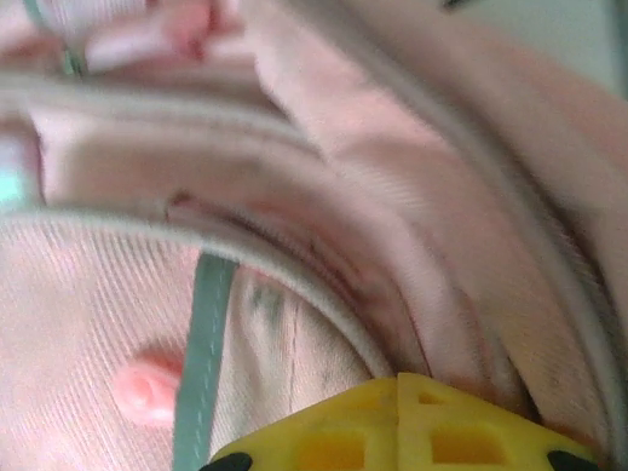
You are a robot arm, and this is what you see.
end effector tip to the backpack located at x=289, y=184 distance (mm) = 54
the grey reflective strip located at x=213, y=277 left-right relation to gripper = left
the grey reflective strip located at x=213, y=277 depth along approach from the jaw tips (mm) = 23
vertical error from the gripper axis to the grey reflective strip located at x=213, y=277, wrist view (mm) = 14 up
